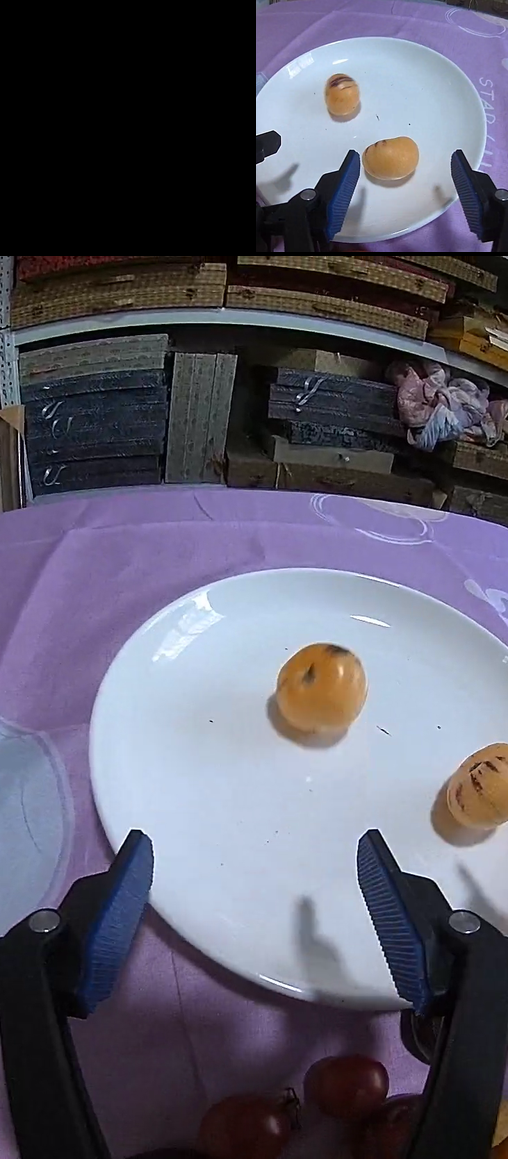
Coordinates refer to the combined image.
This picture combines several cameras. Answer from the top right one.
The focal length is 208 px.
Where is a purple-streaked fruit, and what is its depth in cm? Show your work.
Position in the image: (390, 157)
Edge pixels: (387, 138), (394, 180)
Size in the image = sqrt((394 - 387)^2 + (180 - 138)^2) = 43 px
Real size ≈ 3.4 cm
Depth = focal length * real size / size in the image = 208 * 3.4 / 43 = 16.4 cm
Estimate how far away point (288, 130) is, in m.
0.208
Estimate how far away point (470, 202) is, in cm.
8.1
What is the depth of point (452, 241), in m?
0.145
